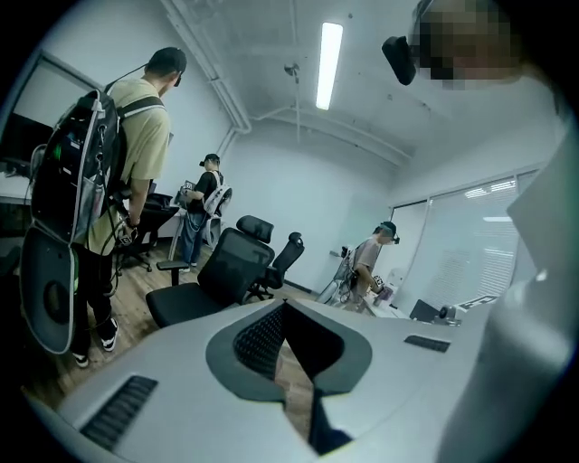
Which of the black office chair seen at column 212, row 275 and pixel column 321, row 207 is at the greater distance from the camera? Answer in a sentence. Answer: Comparing pixel column 321, row 207 and the black office chair seen at column 212, row 275, the more distant object is pixel column 321, row 207.
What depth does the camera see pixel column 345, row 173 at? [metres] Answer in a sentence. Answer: Along the camera's viewing axis, pixel column 345, row 173 is 2.72 m out.
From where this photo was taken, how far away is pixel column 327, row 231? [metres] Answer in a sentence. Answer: The z-distance from the camera to pixel column 327, row 231 is 2.73 m.
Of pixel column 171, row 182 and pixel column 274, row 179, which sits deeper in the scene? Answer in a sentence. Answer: Looking at pixel column 171, row 182 and pixel column 274, row 179, the one further back is pixel column 274, row 179.
